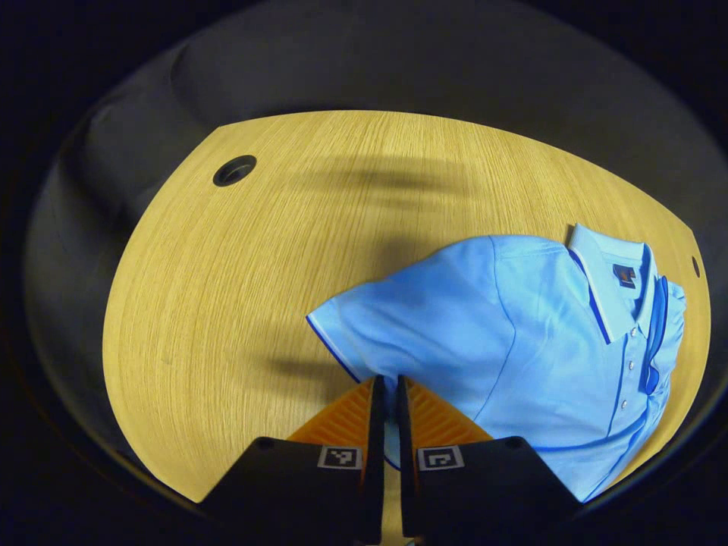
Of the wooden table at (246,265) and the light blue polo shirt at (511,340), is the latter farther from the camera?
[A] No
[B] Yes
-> A
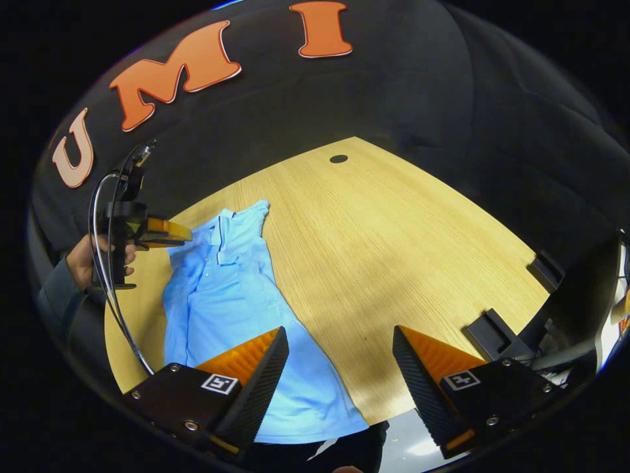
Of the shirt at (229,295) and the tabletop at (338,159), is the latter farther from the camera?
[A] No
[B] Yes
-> B
